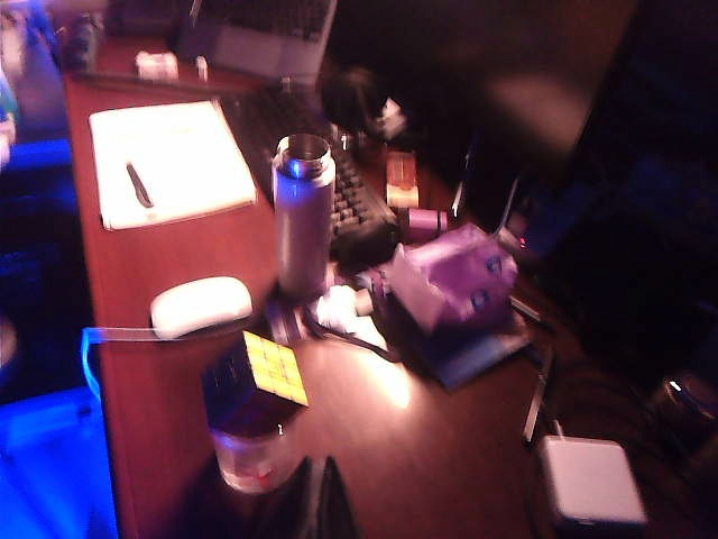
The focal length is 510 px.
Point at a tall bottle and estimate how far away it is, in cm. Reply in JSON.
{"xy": [303, 165], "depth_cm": 52.8}
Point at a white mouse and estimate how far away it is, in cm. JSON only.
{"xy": [193, 305], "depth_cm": 61.2}
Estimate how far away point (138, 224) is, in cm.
72.2
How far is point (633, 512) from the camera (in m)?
0.47
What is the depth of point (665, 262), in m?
0.77
